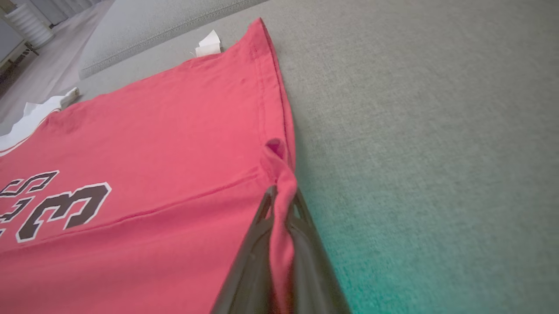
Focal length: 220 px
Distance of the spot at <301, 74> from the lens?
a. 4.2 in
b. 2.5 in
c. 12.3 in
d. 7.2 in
d.
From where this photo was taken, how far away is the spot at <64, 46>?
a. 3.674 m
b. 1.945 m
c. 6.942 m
b.
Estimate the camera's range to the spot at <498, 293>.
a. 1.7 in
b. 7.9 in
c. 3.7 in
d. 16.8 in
c.
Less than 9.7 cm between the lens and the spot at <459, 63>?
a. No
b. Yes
a.
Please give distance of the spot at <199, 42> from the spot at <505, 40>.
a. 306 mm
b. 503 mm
a.
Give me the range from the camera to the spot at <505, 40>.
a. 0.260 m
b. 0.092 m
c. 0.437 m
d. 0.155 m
d.
